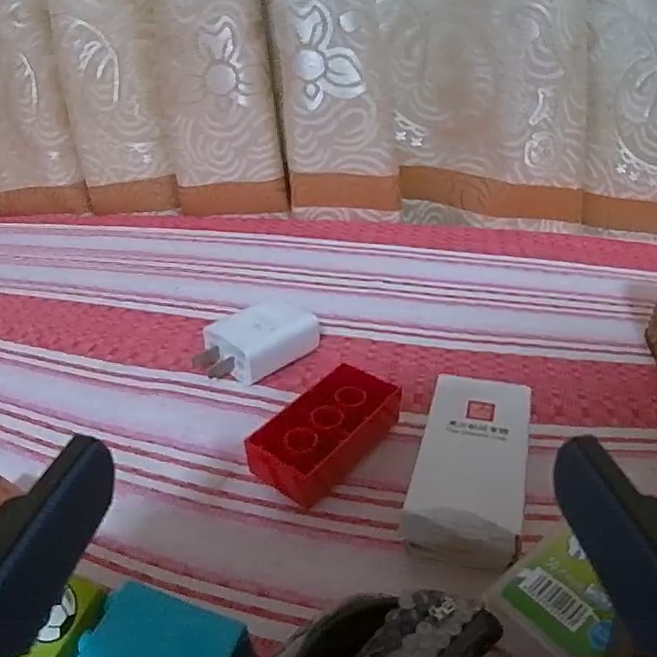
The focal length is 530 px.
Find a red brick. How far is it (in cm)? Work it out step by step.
Pixel: (324, 444)
Edges: (296, 399), (358, 465)
Size in the image = √((358 - 296)² + (465 - 399)²) = 91 px
Actual size ≈ 3.7 cm
Distance from the camera = focal length · actual size / size in the image = 530 · 3.7 / 91 = 21.5 cm
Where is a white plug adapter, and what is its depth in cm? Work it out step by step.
Pixel: (261, 343)
Edges: (200, 365), (318, 318)
Size in the image = √((318 - 200)² + (365 - 318)²) = 127 px
Actual size ≈ 6.3 cm
Distance from the camera = focal length · actual size / size in the image = 530 · 6.3 / 127 = 26.3 cm
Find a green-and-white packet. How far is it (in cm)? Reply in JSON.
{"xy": [556, 603], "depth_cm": 12.3}
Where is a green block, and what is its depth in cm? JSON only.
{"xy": [57, 638], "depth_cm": 10.6}
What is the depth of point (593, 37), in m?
0.341
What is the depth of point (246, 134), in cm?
39.7
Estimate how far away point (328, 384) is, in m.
0.223
